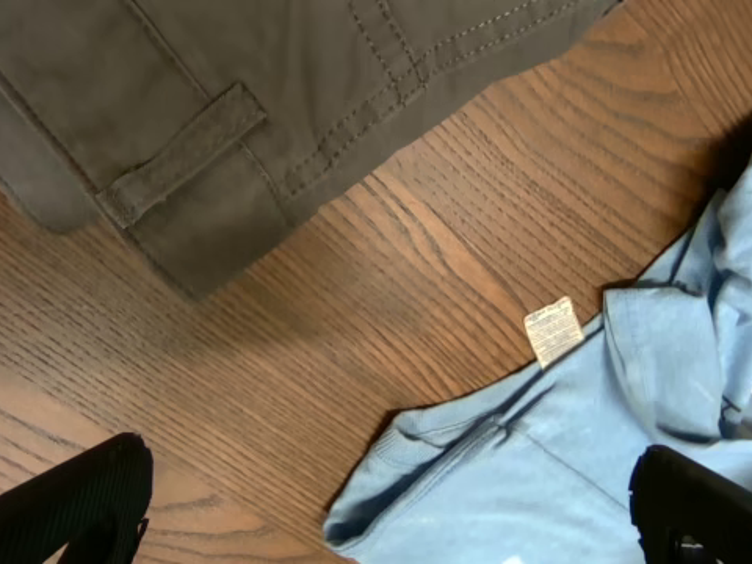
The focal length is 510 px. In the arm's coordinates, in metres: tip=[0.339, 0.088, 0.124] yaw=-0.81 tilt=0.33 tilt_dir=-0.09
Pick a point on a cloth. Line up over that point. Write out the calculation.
Cloth: at (729, 362)
Where the gripper would land: (316, 289)
Offset right in the image ≈ 0.228 m
Offset up in the image ≈ -0.054 m
Image right, in the arm's axes = (cos(yaw), sin(yaw)) = (cos(-0.81), sin(-0.81)) = (0.689, -0.724)
Image up, in the arm's axes = (-sin(yaw), cos(yaw)) = (0.724, 0.689)
Move = offset right × image right + offset up × image up = 0.228 × (0.689, -0.724) + (-0.054) × (0.724, 0.689) = (0.118, -0.202) m
Goal = tip + move = (0.339, 0.088) + (0.118, -0.202) = (0.457, -0.114) m
Length of the move = √(0.118² + (-0.202)²) = 0.234 m
Lined up to begin with (within 0.02 m)? 0.234 ≥ 0.02, so no
